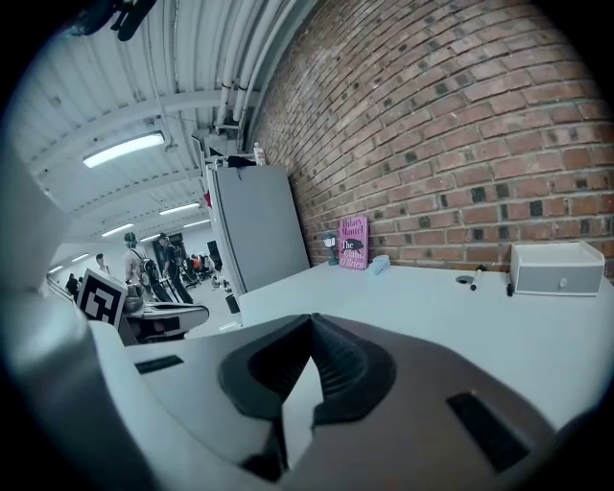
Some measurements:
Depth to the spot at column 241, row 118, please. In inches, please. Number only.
52.5
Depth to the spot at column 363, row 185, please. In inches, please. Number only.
23.9
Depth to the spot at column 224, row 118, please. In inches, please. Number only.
50.9
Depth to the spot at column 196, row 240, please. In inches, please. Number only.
144.2
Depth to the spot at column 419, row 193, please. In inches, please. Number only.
16.5
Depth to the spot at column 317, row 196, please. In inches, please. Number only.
35.5
